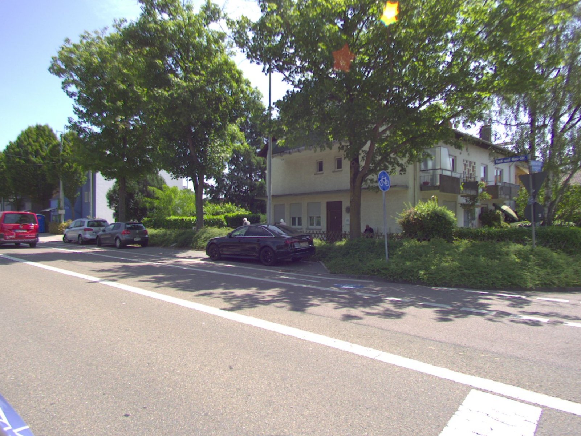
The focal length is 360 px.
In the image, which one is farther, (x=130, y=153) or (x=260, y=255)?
(x=130, y=153)

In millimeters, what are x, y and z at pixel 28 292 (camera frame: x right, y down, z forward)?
(-5322, 1479, 7208)

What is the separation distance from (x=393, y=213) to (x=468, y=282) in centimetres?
1089

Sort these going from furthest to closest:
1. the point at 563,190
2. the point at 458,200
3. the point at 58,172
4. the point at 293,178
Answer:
1. the point at 58,172
2. the point at 293,178
3. the point at 458,200
4. the point at 563,190

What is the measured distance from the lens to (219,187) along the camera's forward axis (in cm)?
4133

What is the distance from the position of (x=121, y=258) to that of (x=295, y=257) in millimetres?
7537

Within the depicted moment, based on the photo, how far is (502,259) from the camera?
10.4 m

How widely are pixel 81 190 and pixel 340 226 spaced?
119 feet

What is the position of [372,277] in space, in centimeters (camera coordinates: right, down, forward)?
(228, 159, 1017)

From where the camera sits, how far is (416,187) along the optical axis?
19.4 metres

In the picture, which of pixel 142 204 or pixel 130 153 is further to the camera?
pixel 142 204

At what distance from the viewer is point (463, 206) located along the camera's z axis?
2218 cm

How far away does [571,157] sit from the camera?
1558 cm

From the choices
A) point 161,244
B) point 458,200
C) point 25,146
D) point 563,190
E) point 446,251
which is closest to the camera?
point 446,251

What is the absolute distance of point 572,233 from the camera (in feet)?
46.8

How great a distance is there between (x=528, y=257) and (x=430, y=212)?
557cm

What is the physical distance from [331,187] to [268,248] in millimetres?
11219

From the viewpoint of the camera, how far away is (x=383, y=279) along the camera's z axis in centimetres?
992

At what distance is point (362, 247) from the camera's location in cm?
1269

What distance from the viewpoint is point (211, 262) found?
47.1ft

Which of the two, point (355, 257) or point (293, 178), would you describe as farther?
point (293, 178)

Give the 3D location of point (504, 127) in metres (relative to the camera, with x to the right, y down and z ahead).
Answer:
(10.05, -4.14, 17.36)

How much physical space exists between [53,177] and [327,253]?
3769cm
